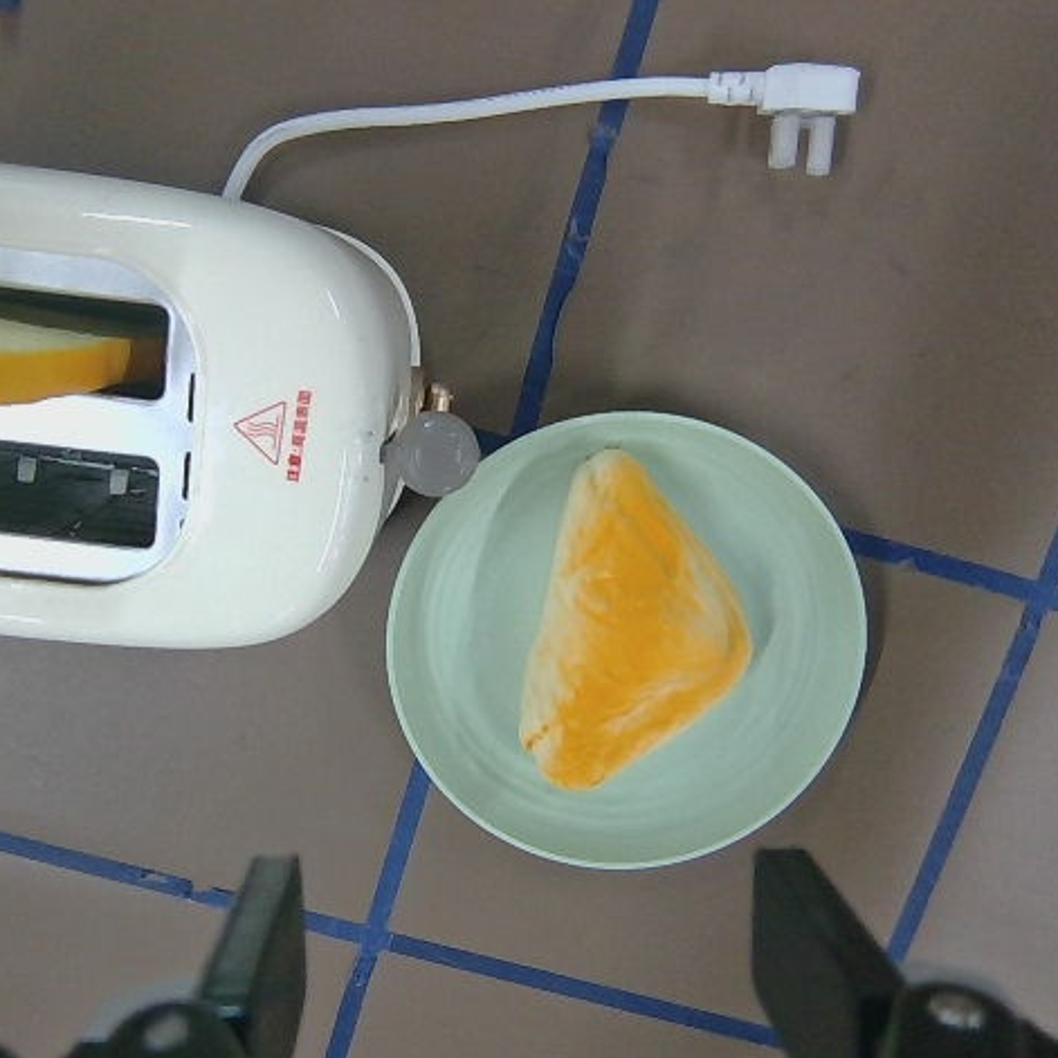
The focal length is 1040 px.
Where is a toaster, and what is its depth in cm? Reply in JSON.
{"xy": [201, 508], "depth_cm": 29.1}
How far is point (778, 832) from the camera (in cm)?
47.4
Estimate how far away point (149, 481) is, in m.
0.34
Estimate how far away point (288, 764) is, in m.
0.47
